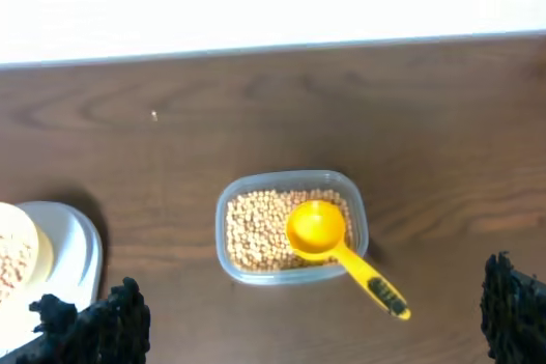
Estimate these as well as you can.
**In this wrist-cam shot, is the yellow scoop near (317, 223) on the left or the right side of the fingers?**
Right

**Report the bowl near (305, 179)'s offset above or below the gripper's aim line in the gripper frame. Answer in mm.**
84 millimeters down

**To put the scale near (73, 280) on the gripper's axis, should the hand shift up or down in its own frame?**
Down

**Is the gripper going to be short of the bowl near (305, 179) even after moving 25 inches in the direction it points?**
No

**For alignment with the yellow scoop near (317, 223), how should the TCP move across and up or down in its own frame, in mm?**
14 millimeters to the right; 121 millimeters down

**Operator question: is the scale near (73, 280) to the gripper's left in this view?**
Yes

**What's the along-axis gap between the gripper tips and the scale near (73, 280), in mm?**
211 millimeters

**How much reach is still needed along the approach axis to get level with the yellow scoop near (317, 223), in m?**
0.25 meters

